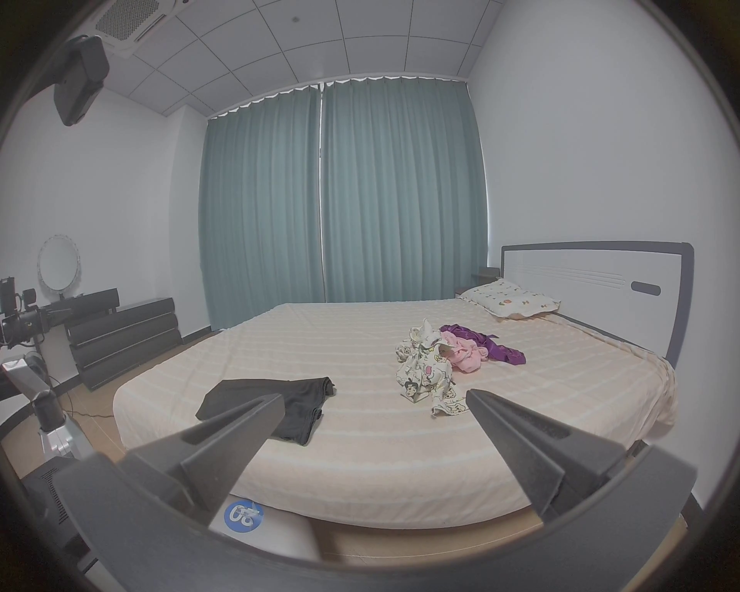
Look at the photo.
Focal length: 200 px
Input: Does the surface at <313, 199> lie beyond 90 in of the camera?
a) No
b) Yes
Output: a
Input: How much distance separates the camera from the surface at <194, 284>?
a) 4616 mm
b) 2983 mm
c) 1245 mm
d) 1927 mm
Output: d
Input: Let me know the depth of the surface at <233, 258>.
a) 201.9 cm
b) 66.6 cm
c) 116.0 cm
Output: a
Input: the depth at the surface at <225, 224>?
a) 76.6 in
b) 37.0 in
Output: a
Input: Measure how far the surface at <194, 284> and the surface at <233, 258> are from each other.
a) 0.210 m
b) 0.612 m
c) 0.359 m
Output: b
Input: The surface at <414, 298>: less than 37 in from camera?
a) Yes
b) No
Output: b
